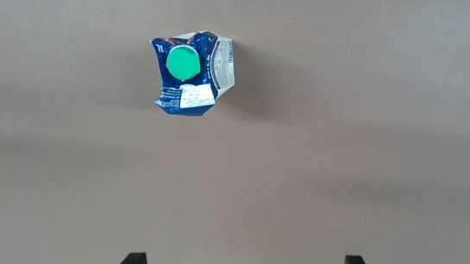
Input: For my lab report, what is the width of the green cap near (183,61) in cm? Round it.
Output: 3 centimeters.
